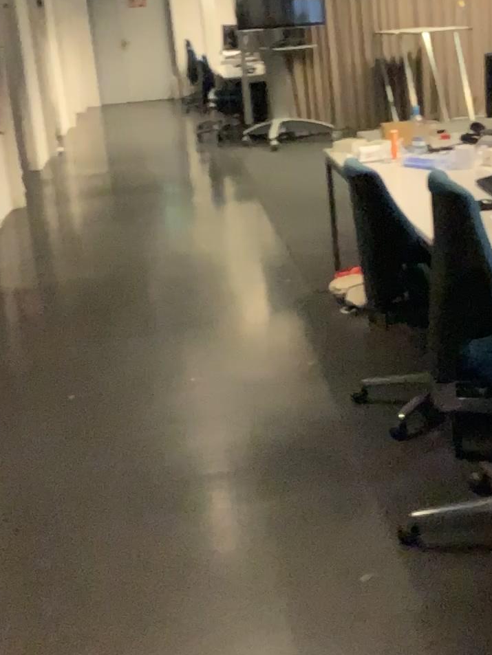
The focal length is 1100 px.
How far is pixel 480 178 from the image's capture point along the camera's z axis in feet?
14.3

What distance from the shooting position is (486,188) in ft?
13.6

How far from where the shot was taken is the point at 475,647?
2.63 metres

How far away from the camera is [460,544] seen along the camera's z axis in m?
3.01

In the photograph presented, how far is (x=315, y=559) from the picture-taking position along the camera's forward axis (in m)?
3.11

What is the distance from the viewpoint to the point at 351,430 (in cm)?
398

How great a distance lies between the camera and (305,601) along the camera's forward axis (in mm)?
2911

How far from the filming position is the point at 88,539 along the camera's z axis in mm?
3398
